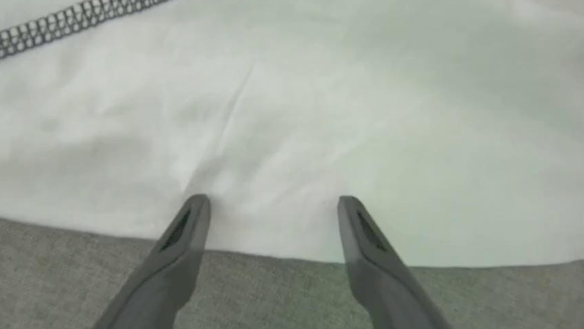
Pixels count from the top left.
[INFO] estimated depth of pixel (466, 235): 11.8 cm
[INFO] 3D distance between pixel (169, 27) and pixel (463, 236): 11.6 cm
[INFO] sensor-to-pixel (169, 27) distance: 9.6 cm
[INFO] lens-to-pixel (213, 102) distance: 9.8 cm
